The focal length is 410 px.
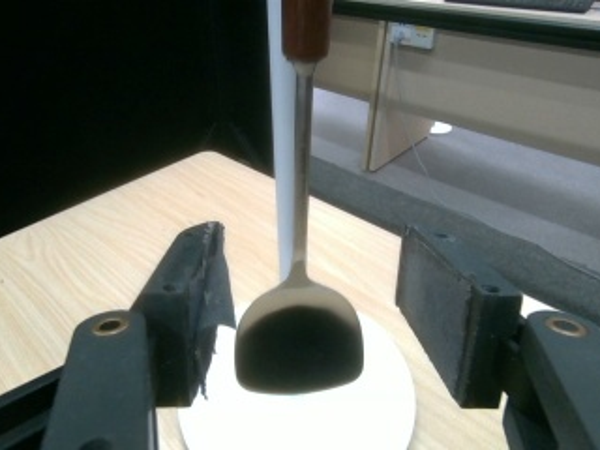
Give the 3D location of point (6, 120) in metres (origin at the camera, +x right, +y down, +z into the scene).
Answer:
(-0.711, -0.252, 0.934)

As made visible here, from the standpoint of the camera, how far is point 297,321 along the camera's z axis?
23.4 centimetres

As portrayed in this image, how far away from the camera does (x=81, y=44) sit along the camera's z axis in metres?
0.989

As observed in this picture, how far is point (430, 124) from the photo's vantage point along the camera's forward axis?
2.245m

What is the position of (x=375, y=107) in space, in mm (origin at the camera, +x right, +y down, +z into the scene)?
(320, -501, 1765)

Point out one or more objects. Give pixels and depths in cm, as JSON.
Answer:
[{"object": "stand", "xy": [289, 413], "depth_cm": 34.5}, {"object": "spatula", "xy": [300, 329], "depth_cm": 23.6}]

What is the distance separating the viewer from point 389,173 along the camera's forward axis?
6.510 ft

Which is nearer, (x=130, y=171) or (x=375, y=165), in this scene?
(x=130, y=171)

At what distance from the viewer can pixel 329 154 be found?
81.82 inches

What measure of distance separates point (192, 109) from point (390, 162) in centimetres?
108.9

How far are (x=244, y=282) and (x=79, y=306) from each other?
0.187 m

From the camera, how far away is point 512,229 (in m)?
1.674

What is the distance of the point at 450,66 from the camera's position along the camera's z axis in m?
1.526

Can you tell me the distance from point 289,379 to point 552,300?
1414mm

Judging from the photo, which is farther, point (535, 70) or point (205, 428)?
point (535, 70)

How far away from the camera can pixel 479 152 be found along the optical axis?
2184 mm

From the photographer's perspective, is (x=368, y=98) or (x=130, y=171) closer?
(x=130, y=171)

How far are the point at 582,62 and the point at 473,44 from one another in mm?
328
